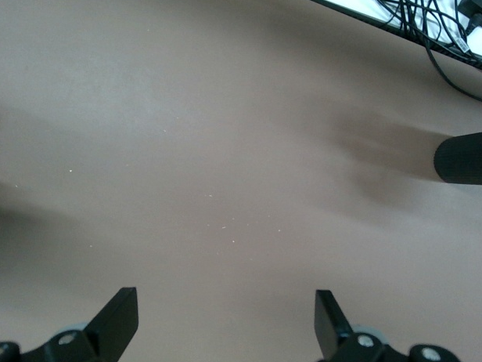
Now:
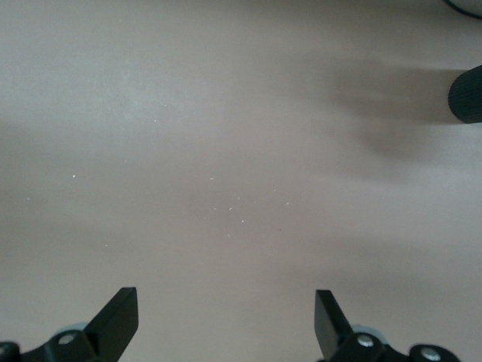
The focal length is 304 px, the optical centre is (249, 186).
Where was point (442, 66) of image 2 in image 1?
[432, 129]
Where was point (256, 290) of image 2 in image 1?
[235, 311]
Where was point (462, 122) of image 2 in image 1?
[443, 181]
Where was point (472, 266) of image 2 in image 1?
[435, 313]
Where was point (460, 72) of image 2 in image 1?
[446, 137]
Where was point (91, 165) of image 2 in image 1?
[91, 163]
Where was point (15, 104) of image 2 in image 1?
[23, 89]
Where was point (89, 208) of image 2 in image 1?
[80, 205]
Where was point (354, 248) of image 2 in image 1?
[334, 282]
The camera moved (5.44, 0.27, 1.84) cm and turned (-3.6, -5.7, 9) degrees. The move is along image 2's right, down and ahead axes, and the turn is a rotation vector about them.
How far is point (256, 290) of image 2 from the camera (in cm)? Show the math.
Match in image 1: (235, 311)
Lens distortion: small
Corrected for the turn = (235, 311) rotated by (3.6, 5.7, -9) degrees = (283, 288)
Shift in x = 283 - 256 = 27 px
Pixels from centre = 283 - 249 = 34 px
Depth = (focal length · move right - pixels from centre · move ahead) / shift = (304 · 5.44 - 34 · 1.84) / 27 = (1653.76 - 62.56) / 27 = 1591.2 / 27 = 58.9 cm
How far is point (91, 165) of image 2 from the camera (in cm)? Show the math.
Match in image 1: (91, 163)
Lens distortion: small
Corrected for the turn = (91, 163) rotated by (3.6, 5.7, -9) degrees = (124, 167)
Shift in x = 124 - 91 = 33 px
Pixels from centre = 124 - 249 = -125 px
Depth = (focal length · move right - pixels from centre · move ahead) / shift = (304 · 5.44 - (-125) · 1.84) / 33 = (1653.76 - (-230)) / 33 = 1883.76 / 33 = 57.1 cm
